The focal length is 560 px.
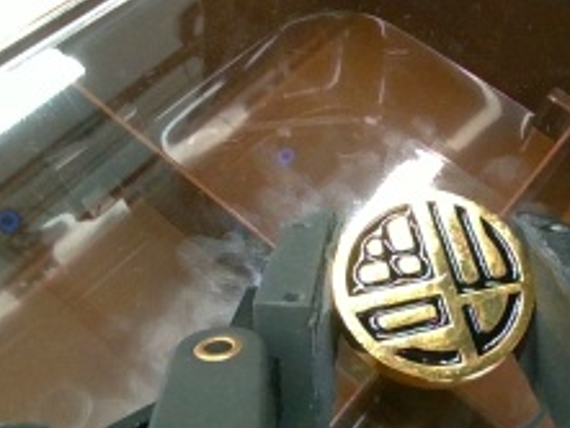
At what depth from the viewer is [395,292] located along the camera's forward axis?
79mm

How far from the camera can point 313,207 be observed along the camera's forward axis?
0.198 meters

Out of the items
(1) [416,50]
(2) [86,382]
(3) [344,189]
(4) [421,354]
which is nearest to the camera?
(4) [421,354]

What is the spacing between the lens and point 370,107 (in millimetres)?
215

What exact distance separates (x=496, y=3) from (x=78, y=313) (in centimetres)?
17.3

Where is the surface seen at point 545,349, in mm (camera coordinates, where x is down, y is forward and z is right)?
(20, 77, 38)

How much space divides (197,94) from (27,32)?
66 mm

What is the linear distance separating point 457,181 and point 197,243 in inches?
3.69

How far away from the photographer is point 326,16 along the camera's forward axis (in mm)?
238

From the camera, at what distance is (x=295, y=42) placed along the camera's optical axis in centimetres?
23.2

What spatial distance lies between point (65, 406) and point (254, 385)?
13.1cm

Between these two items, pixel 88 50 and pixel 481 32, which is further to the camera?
pixel 481 32

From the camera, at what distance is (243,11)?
21.5cm

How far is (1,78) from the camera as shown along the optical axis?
16.4 centimetres

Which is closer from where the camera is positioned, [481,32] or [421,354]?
[421,354]

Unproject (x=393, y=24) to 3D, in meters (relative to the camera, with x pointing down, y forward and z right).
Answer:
(-0.080, 0.233, 0.046)

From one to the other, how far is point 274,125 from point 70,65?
0.070m

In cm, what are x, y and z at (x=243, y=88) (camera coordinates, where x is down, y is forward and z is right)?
(-4.8, 22.3, -1.5)

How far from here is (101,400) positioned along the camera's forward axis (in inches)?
6.83

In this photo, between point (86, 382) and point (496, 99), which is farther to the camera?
point (496, 99)

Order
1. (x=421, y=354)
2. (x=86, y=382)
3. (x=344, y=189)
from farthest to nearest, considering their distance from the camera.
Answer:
1. (x=344, y=189)
2. (x=86, y=382)
3. (x=421, y=354)

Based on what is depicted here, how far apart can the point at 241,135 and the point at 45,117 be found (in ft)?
0.208

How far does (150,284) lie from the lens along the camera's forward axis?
189 mm
